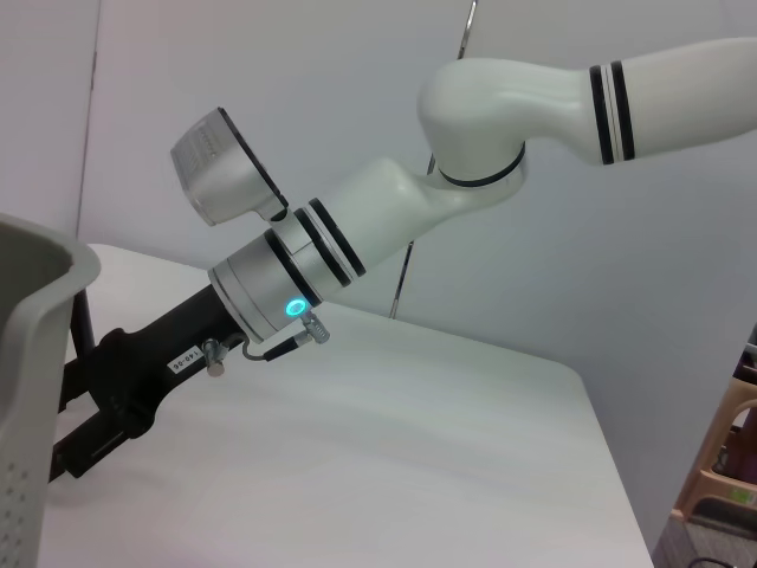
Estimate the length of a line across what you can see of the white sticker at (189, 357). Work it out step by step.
Actual span ≈ 1.9 cm
Opposite edges: (170, 368), (200, 351)
Span in the image = √((200 − 170)² + (368 − 351)²) = 34 px
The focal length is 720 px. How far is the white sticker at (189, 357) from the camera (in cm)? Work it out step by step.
Depth = focal length × actual span ÷ span in the image = 720 × 1.9 ÷ 34 = 40.2 cm
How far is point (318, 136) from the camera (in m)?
0.78
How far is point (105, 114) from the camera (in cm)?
79.9
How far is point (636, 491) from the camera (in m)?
0.87
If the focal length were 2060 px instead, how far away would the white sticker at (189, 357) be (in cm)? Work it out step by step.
Depth = focal length × actual span ÷ span in the image = 2060 × 1.9 ÷ 34 = 115.1 cm
